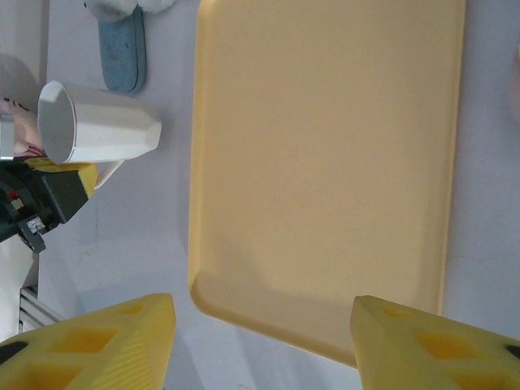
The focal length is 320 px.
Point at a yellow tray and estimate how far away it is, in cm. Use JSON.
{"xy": [327, 97], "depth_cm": 29.9}
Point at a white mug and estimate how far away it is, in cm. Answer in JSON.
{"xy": [87, 125], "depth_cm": 31.2}
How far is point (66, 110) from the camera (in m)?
0.324
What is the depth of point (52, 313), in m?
0.611
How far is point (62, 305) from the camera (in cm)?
58.9
